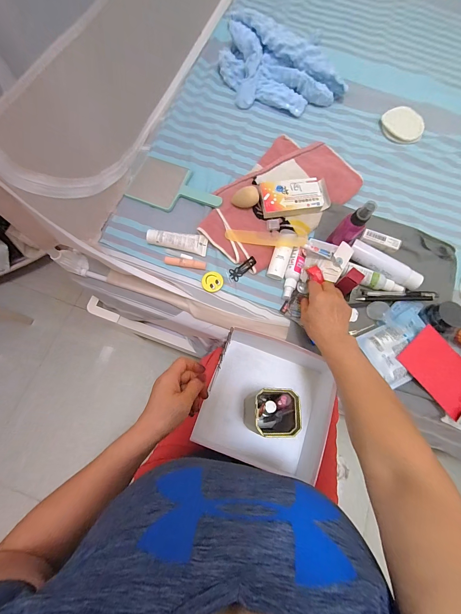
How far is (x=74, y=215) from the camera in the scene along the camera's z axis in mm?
547

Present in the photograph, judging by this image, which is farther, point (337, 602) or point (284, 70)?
point (284, 70)

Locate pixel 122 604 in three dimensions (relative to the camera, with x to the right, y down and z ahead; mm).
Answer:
(-70, 193, 174)

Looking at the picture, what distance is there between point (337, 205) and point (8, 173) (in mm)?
567

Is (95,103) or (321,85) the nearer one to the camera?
(95,103)

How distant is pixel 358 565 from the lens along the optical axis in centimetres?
21.3

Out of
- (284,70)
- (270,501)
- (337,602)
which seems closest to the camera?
(337,602)

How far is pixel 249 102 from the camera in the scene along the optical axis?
26.47 inches

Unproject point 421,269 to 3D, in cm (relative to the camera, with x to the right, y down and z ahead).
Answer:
(38.4, -7.6, 53.8)

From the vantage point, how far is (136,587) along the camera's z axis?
183mm

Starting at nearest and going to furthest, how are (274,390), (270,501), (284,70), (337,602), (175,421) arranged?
(337,602) < (270,501) < (175,421) < (274,390) < (284,70)

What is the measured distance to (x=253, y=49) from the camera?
2.063ft

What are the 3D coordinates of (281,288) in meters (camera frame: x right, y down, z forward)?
(0.103, -0.037, 0.540)

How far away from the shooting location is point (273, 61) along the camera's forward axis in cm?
65.6

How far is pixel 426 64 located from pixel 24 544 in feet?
4.150

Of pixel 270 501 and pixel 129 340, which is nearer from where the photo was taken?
pixel 270 501

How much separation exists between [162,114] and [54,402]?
0.995 m

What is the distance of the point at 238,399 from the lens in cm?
51.7

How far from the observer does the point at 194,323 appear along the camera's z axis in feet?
1.866

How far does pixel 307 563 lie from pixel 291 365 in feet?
1.128

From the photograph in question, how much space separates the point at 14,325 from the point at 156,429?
97.2 centimetres

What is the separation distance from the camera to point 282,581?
19.9 cm

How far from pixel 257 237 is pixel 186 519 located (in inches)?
18.40
